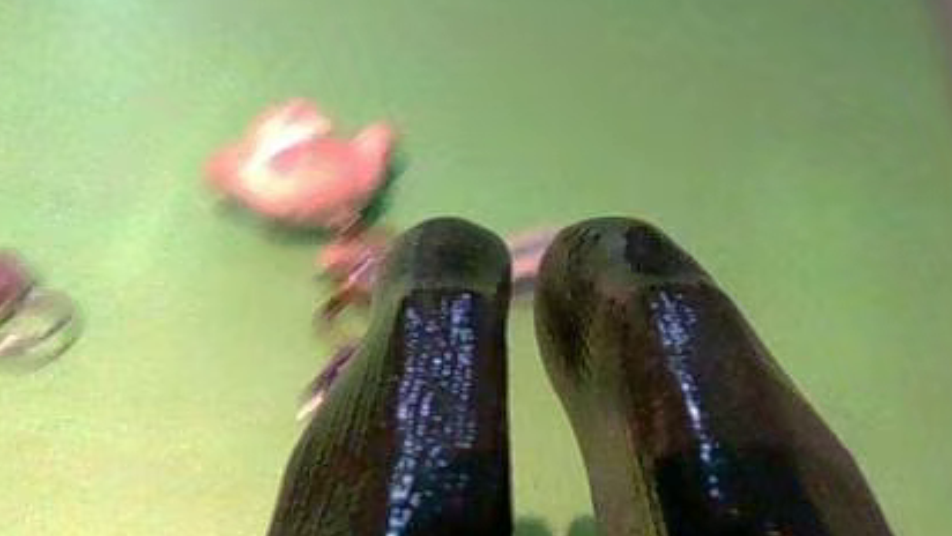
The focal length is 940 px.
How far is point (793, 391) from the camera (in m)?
0.073
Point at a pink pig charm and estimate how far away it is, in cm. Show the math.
Position in the image: (292, 172)
Edge pixels: (231, 143), (379, 187)
Size in the image = √((379 − 231)² + (187 − 143)²) = 154 px
Real size ≈ 4.2 cm
Distance from the camera = focal length × real size / size in the image = 940 × 4.2 / 154 = 25.6 cm
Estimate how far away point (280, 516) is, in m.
0.066
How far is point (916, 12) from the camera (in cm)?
37.8
